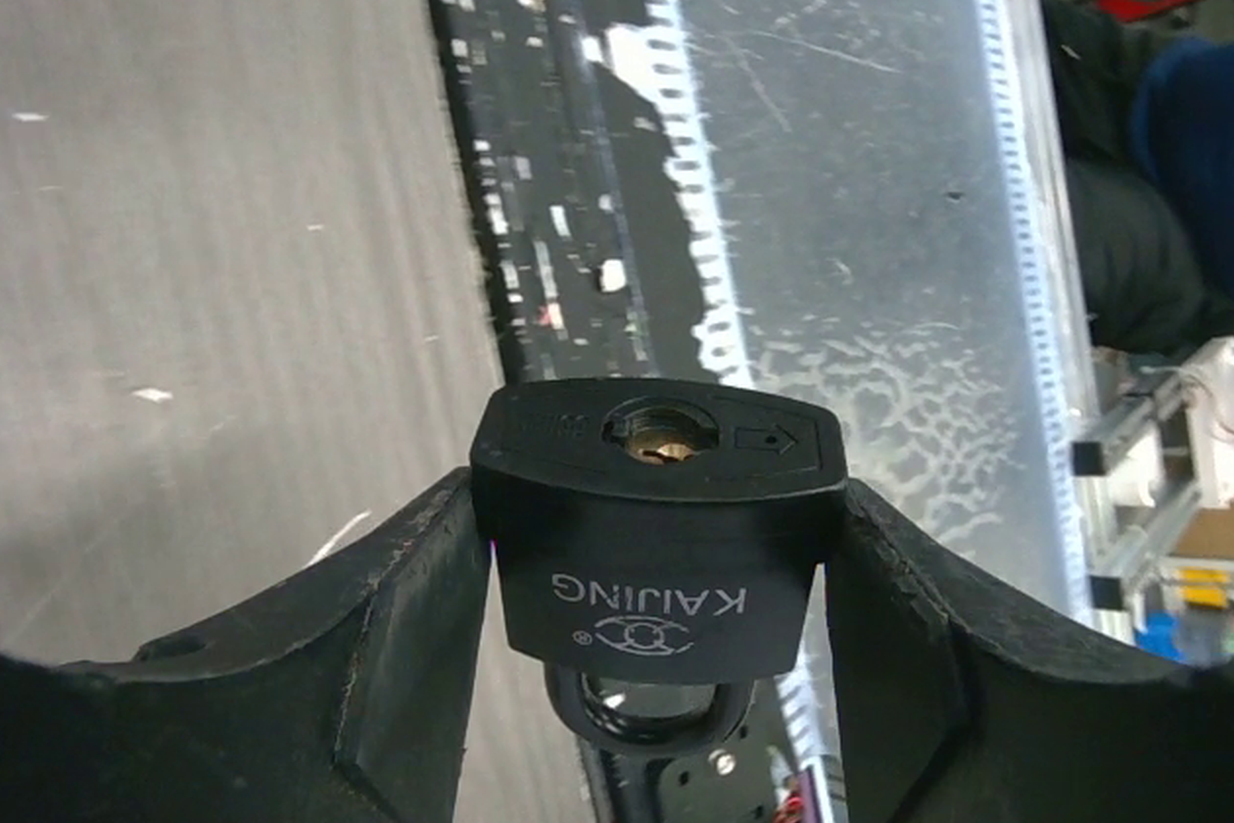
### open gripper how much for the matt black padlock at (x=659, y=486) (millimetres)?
49 mm

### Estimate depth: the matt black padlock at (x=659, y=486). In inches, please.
4.7 in

